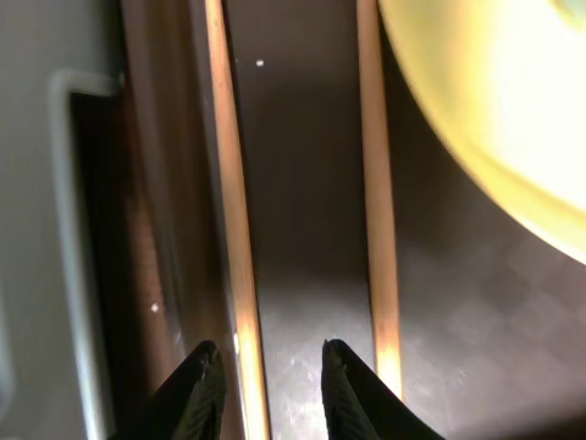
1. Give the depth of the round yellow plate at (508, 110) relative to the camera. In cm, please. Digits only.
10.3
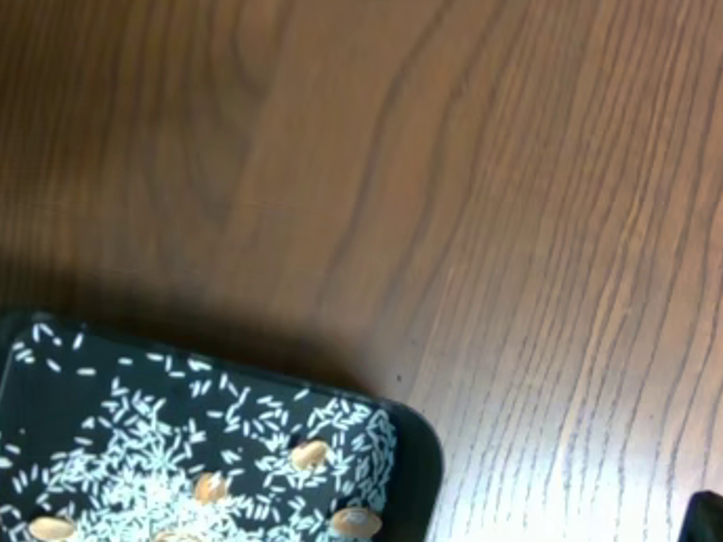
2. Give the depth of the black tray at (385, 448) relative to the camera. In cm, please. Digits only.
29.3
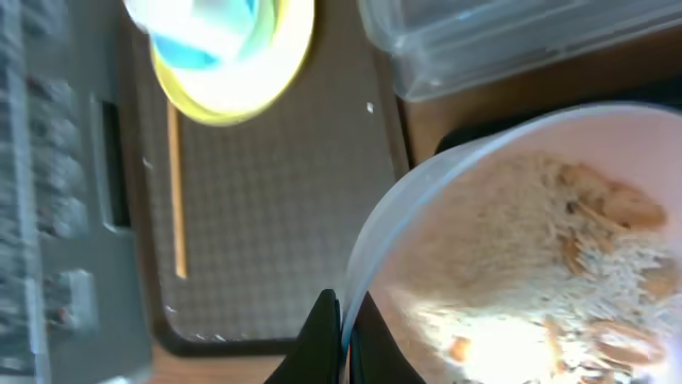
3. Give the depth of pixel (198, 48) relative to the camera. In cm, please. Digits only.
30.2
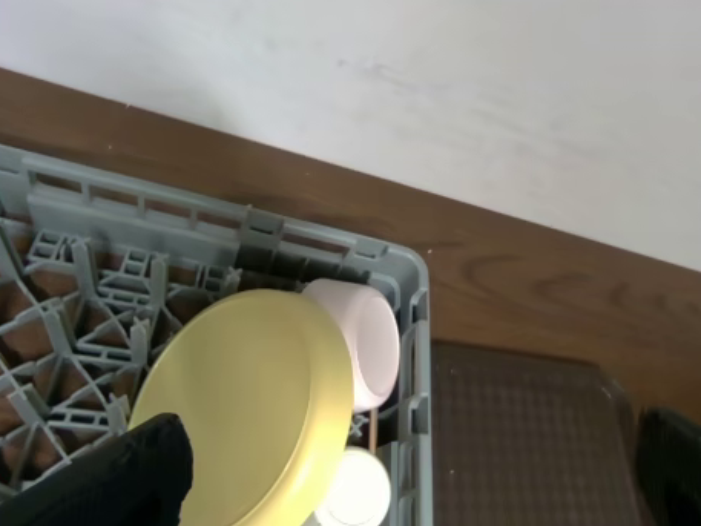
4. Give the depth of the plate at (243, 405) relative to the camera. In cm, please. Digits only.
32.0
